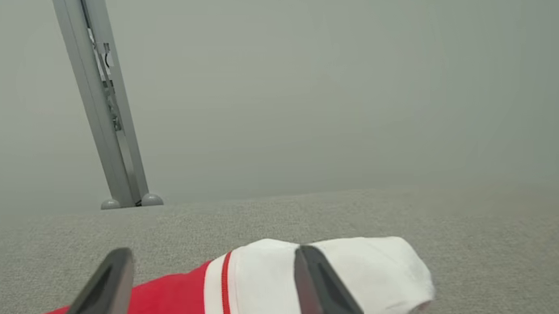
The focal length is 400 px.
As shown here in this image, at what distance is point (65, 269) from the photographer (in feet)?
0.959

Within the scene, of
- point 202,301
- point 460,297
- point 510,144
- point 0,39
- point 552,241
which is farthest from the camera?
point 510,144

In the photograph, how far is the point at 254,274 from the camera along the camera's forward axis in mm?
210

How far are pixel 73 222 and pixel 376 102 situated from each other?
0.479 m

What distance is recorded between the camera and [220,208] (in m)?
0.397

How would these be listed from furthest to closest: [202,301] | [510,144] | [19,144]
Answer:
1. [510,144]
2. [19,144]
3. [202,301]

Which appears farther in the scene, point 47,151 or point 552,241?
point 47,151

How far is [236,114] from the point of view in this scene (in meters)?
0.662

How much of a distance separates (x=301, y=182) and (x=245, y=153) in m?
0.111

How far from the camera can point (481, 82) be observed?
2.175 feet

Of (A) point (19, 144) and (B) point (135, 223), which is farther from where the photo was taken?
(A) point (19, 144)

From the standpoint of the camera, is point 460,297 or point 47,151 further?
point 47,151

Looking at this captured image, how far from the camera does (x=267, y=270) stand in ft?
0.692

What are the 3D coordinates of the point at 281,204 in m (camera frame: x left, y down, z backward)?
(-0.001, 0.048, -0.405)

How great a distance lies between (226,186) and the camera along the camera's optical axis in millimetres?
711

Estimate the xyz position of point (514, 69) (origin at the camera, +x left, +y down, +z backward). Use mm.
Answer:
(-333, -121, -659)

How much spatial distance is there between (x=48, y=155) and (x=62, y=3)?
0.248 meters

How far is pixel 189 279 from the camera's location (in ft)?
0.719

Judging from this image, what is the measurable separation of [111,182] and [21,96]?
0.203 metres

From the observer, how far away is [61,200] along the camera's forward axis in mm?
687

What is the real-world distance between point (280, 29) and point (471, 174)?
1.285 feet

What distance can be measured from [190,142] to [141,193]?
0.469ft

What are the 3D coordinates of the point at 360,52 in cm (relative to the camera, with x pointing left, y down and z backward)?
(-11.2, -14.8, -63.6)
